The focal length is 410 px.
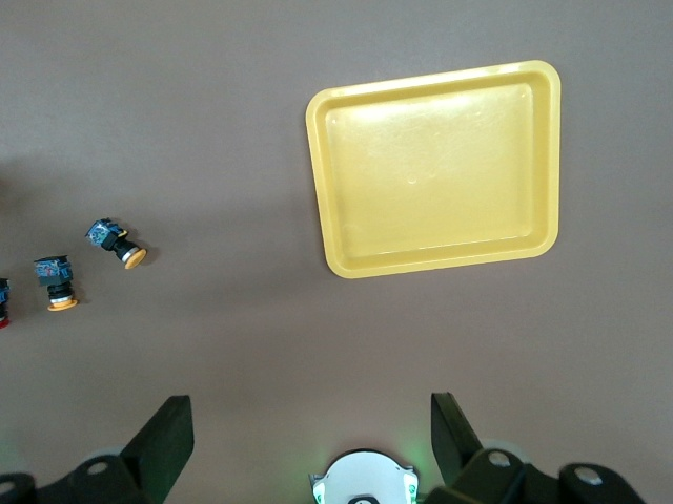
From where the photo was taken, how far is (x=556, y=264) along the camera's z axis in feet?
2.012

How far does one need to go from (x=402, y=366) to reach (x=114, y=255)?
487 millimetres

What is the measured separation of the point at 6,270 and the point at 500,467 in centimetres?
77.1

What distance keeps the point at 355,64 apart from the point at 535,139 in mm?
267

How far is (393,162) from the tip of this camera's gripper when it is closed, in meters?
0.461

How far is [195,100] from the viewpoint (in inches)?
21.88

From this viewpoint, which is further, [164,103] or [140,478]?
[164,103]

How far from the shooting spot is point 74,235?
61.4cm

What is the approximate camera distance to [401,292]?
0.630 meters

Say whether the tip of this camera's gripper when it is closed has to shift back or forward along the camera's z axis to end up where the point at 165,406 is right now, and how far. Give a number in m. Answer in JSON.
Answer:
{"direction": "back", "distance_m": 0.024}

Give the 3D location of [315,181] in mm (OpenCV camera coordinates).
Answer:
(-32, -100, 562)

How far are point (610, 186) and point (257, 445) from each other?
70.4cm

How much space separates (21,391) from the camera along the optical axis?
69.1cm

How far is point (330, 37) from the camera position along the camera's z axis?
1.742 ft

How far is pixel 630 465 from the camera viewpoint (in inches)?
28.16

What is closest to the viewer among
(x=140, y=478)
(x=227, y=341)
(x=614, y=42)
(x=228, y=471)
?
(x=140, y=478)

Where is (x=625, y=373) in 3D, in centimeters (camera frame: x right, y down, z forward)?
(47.2, 19.8, 66.4)

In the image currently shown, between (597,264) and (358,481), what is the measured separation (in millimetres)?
515

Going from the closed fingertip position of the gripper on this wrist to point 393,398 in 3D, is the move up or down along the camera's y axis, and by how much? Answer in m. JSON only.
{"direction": "down", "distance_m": 0.185}

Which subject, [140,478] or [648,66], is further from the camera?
[648,66]

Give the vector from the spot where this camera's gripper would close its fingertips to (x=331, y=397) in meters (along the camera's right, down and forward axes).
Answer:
(-0.001, 0.183, 0.522)

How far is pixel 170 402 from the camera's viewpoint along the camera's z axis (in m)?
0.139

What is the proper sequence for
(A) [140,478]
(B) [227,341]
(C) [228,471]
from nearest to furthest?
(A) [140,478] < (B) [227,341] < (C) [228,471]

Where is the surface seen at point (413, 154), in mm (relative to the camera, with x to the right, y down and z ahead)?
(105, -139, 571)

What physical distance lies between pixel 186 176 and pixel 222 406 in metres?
0.390

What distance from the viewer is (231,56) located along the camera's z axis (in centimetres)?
53.9

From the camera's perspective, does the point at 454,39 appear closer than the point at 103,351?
Yes
